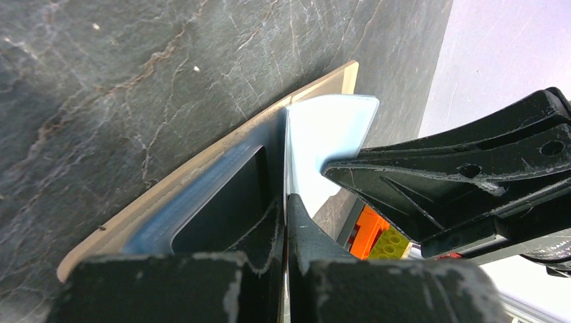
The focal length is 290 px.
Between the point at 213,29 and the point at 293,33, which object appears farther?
the point at 293,33

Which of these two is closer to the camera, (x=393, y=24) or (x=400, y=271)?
(x=400, y=271)

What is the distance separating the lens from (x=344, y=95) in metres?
0.143

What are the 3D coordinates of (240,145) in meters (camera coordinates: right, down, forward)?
(-0.020, -0.007, 0.117)

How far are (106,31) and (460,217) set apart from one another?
0.175 m

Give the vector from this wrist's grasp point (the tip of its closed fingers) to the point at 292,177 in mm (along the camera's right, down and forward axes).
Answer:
(3, -10, 4)

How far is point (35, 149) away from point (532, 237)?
19.5cm

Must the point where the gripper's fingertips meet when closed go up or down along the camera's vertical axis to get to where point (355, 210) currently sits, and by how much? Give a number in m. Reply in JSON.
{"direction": "down", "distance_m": 0.033}

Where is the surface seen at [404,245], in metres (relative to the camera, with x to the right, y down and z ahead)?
(0.129, 0.095, 0.329)

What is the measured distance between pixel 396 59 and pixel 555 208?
0.586 ft

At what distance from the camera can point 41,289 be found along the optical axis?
7.2 cm

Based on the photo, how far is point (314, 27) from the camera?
13.6 cm

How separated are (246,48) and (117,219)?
70 mm

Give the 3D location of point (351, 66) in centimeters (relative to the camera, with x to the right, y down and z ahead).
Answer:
(3.7, -5.8, 17.6)

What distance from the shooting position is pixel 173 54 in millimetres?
81

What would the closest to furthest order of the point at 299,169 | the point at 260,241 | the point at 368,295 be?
the point at 368,295 → the point at 260,241 → the point at 299,169

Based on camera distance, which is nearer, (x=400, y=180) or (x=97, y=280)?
(x=97, y=280)

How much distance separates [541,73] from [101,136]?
0.581m

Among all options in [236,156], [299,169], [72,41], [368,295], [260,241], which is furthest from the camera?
[299,169]

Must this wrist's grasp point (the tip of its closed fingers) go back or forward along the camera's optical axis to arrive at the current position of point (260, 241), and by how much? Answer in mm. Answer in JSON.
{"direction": "back", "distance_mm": 64}

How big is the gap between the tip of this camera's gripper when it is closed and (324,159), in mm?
36

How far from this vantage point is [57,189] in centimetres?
6.8

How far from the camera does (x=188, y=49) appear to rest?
85 millimetres

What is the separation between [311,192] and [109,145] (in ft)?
0.428

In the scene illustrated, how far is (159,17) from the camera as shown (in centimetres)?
7.5

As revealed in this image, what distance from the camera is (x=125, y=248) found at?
0.086m

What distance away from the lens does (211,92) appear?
97 mm
